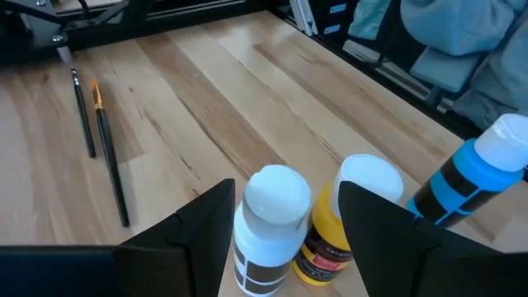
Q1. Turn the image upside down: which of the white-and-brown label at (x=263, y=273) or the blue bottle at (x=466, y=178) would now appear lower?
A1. The blue bottle.

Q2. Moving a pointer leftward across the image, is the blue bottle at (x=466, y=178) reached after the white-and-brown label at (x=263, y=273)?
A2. No.

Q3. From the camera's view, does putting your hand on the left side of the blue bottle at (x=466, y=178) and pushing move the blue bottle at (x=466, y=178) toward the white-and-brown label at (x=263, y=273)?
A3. No.

